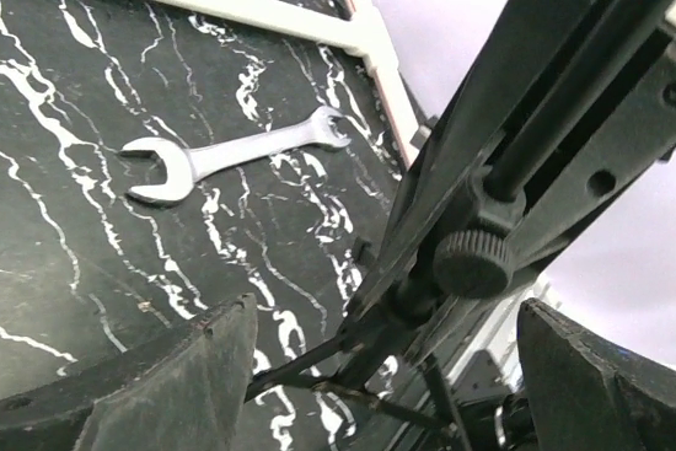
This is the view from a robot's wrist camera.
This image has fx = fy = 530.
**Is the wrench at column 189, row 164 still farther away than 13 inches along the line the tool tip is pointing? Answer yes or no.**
No.

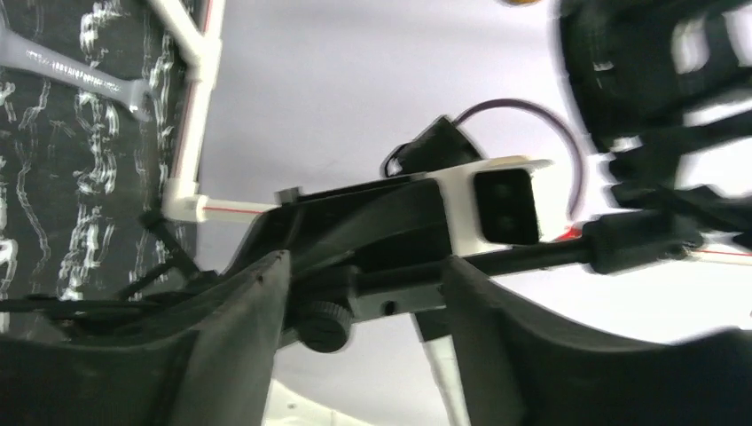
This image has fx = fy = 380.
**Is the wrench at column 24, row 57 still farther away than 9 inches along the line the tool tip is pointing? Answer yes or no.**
No.

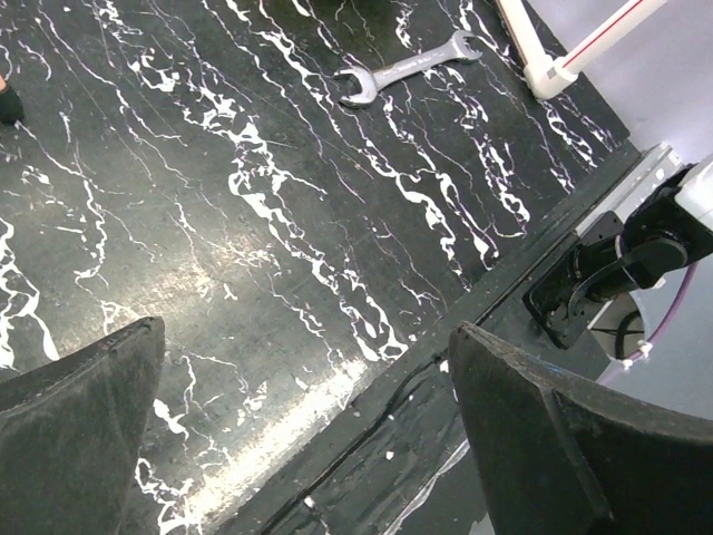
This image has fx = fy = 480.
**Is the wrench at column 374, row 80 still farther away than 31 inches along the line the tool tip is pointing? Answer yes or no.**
No.

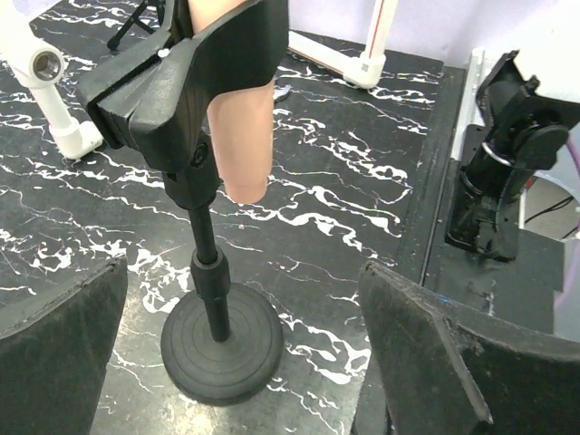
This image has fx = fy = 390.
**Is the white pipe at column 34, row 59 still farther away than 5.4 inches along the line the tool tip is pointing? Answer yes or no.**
Yes.

